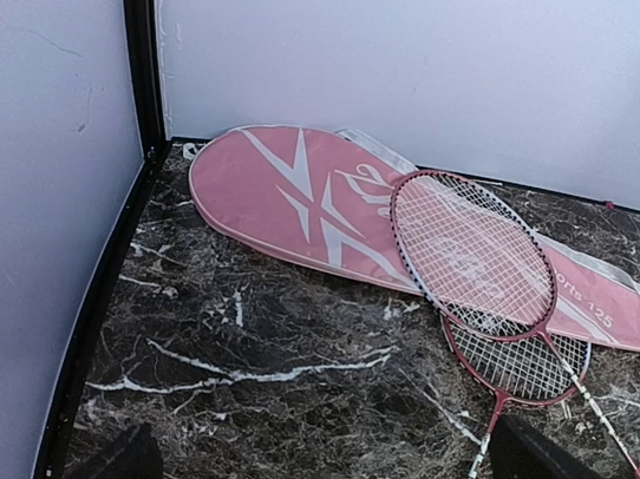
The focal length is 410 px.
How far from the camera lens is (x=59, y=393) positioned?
323mm

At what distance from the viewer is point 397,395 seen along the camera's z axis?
1.138 feet

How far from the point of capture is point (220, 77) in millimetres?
497

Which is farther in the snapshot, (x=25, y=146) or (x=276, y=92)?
(x=276, y=92)

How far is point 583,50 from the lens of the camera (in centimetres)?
43.1

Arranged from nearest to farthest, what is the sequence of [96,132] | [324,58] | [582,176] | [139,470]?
1. [139,470]
2. [96,132]
3. [324,58]
4. [582,176]

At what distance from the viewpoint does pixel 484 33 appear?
17.13 inches

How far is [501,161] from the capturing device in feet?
1.922

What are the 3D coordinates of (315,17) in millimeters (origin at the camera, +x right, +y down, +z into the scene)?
(-5, -265, 434)

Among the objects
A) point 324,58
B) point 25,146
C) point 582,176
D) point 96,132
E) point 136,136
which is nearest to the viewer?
point 25,146

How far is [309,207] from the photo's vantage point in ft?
1.548

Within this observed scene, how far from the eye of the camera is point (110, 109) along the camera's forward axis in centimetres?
41.5

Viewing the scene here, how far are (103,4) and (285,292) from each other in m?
0.364

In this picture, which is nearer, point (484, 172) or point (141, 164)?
point (141, 164)

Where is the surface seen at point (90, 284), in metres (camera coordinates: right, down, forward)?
(-0.259, 0.052, 0.406)

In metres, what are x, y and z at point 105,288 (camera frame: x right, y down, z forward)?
(-0.219, 0.051, 0.373)

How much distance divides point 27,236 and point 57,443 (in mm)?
193

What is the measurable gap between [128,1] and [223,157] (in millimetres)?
233

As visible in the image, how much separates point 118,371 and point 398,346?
264 mm

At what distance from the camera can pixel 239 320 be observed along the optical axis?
374 mm

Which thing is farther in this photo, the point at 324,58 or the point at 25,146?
the point at 324,58

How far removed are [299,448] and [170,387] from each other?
4.80 inches
